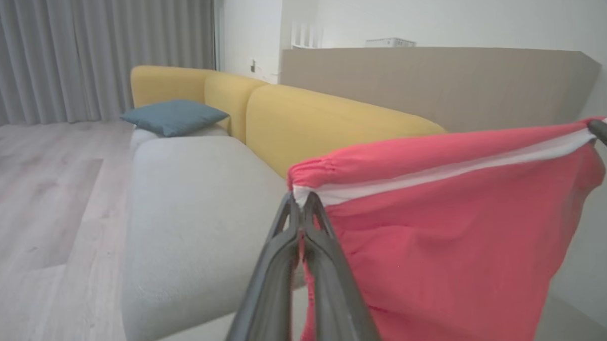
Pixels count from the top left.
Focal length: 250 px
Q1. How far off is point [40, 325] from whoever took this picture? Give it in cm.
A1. Approx. 66.9 centimetres.

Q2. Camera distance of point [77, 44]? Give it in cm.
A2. Approx. 251.6 centimetres.

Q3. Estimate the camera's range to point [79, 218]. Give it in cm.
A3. Approx. 116.0 centimetres.

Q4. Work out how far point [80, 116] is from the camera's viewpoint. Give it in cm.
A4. Approx. 273.0 centimetres.

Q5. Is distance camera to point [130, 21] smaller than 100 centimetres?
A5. No.

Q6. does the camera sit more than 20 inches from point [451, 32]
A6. Yes.

